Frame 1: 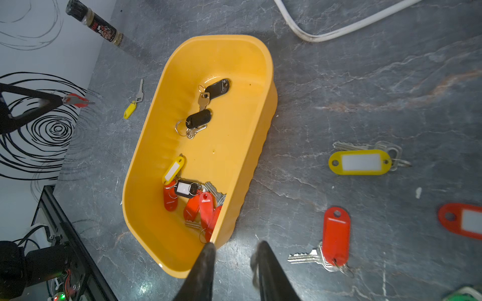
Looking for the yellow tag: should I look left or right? left
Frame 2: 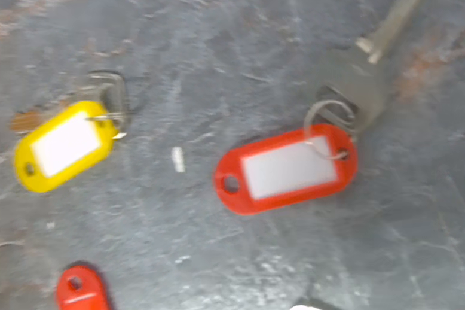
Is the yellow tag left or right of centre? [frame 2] left
